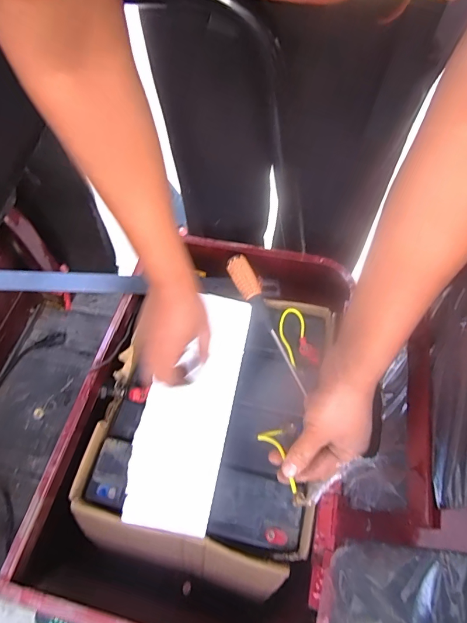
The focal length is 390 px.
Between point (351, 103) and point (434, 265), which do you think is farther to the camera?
point (351, 103)

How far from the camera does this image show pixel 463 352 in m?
0.292

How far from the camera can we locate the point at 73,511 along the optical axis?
45.6 centimetres

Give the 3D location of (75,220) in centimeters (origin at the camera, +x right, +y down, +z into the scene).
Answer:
(-36.3, -20.9, 89.4)

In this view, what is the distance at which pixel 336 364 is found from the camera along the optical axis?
0.360 meters

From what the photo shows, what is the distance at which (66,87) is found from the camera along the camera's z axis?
265 millimetres

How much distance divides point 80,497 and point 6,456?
0.380m

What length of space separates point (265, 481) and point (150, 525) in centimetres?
14.3

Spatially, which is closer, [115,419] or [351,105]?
[351,105]

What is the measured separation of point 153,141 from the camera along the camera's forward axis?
331 millimetres

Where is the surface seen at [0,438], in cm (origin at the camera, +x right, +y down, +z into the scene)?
(-45.5, 24.8, 75.9)

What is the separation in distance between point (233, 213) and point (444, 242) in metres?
0.343

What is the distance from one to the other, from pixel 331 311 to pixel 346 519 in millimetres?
283

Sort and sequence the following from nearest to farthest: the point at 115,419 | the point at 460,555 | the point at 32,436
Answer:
the point at 460,555, the point at 115,419, the point at 32,436

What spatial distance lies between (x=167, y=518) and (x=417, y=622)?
0.270 metres

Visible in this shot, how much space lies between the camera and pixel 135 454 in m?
0.461

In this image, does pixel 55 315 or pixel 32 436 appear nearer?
pixel 32 436

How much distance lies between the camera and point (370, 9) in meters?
0.358

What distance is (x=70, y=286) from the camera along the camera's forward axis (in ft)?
1.769

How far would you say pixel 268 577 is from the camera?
0.427 meters

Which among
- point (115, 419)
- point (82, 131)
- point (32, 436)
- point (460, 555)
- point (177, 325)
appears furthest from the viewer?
point (32, 436)

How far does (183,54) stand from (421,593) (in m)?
0.523

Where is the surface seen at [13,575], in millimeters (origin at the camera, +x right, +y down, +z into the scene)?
(-218, 262, 386)
